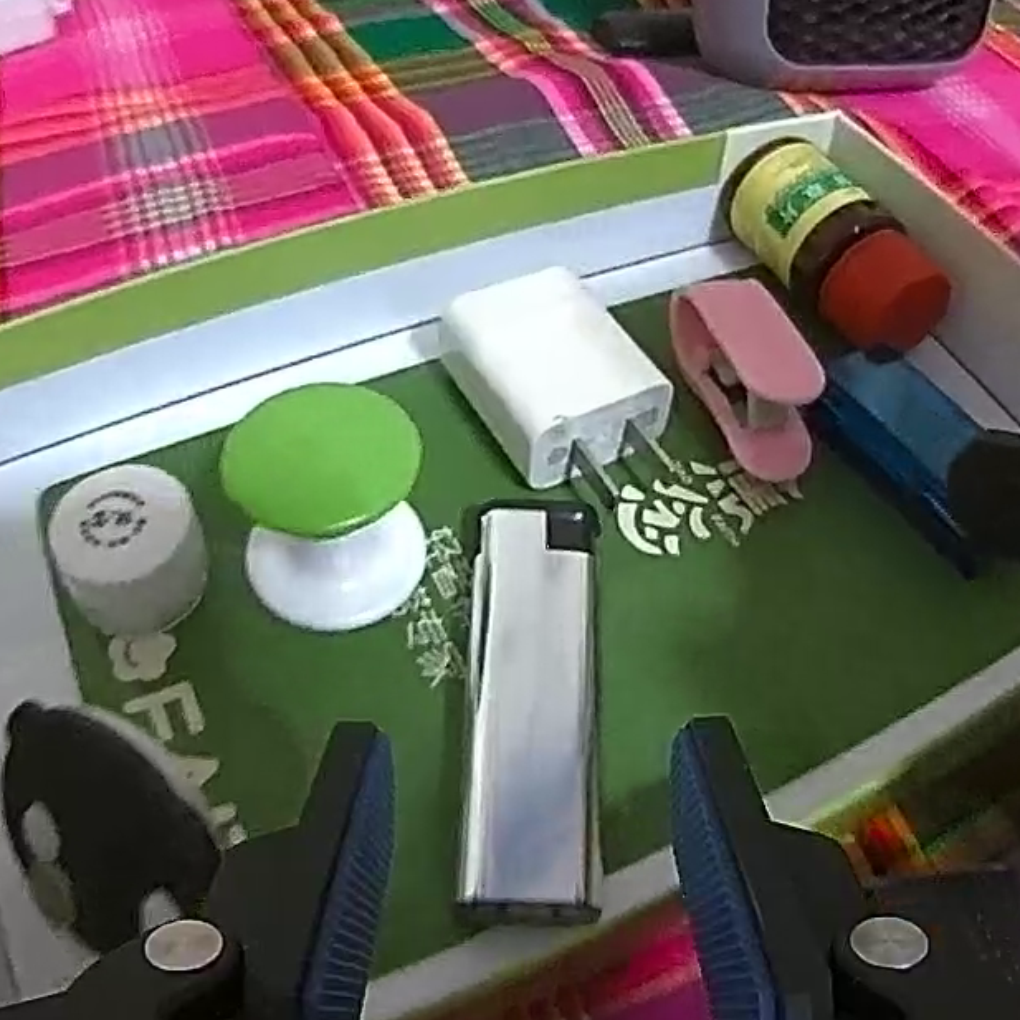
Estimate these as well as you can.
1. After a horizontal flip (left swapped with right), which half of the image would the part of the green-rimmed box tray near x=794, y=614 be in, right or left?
left
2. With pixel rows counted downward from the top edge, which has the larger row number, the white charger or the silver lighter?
the silver lighter
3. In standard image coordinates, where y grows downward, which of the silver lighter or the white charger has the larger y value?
the silver lighter
